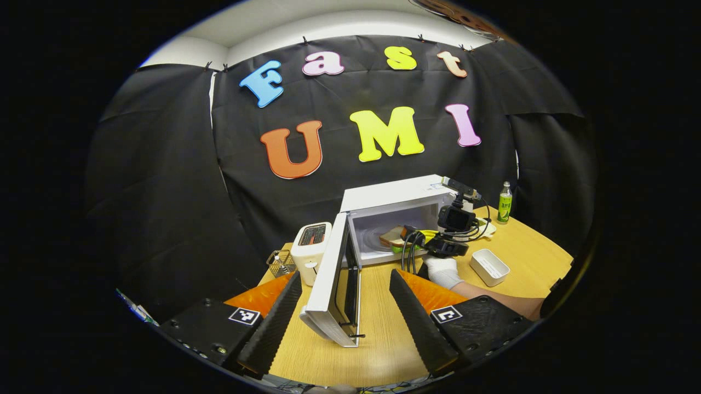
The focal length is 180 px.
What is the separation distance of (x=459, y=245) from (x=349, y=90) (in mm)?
898

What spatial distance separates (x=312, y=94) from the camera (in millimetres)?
728

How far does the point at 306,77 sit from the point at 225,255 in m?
1.123

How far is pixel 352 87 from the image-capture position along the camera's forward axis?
73.4 cm

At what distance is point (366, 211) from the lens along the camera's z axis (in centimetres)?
47.1

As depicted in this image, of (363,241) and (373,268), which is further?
(363,241)

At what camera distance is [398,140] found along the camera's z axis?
819 millimetres

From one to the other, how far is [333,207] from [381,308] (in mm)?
589

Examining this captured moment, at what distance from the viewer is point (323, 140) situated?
0.794m

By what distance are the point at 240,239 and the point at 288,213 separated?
1.030ft

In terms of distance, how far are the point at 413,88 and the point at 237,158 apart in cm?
103.3

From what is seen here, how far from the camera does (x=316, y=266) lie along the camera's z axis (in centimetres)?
45.9

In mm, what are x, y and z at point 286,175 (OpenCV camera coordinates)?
(-301, -133, 802)

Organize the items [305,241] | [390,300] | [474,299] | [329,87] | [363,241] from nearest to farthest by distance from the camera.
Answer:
[474,299]
[390,300]
[305,241]
[363,241]
[329,87]

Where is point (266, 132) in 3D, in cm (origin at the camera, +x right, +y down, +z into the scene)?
(-41.1, -38.2, 74.3)

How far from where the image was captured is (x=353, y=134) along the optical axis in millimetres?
800

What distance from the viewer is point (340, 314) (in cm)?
21.6

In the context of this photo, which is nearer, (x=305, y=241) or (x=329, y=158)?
(x=305, y=241)

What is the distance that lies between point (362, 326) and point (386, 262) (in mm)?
275

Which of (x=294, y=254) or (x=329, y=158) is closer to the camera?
(x=294, y=254)

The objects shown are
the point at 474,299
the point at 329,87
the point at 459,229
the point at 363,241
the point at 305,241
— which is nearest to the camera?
the point at 474,299

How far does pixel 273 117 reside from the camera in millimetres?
732

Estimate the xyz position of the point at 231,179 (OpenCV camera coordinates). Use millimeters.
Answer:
(-592, -117, 733)
